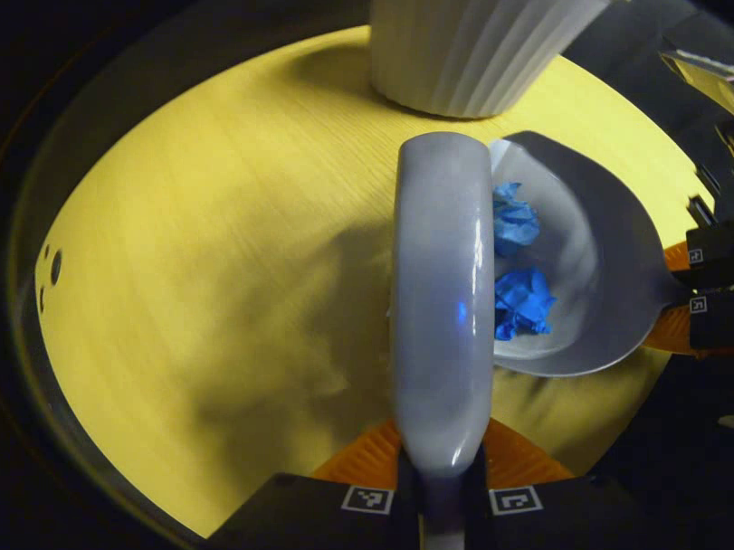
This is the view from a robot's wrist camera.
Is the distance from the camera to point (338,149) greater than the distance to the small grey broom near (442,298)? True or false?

True

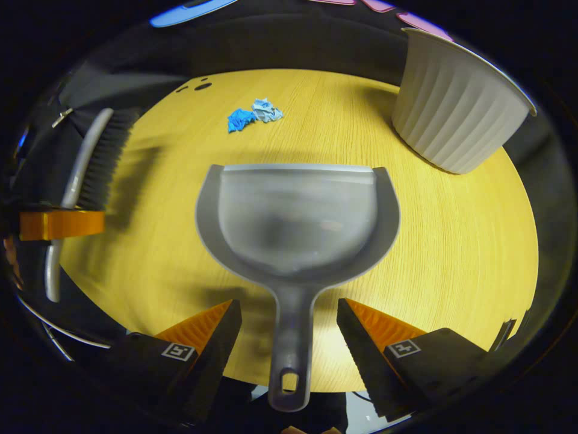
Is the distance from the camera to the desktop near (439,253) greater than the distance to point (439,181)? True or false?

False

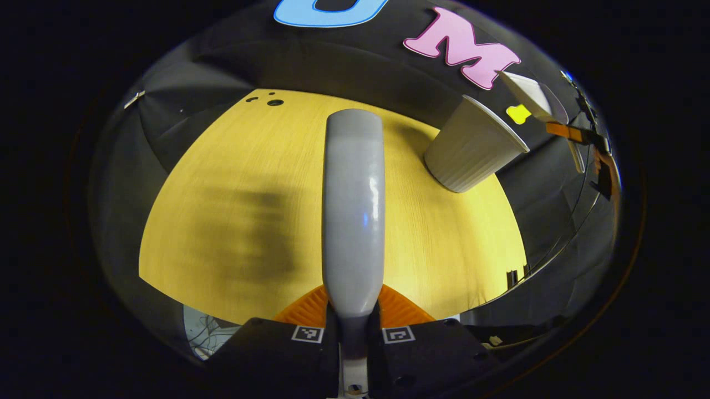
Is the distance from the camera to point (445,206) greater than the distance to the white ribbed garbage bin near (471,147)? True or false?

True

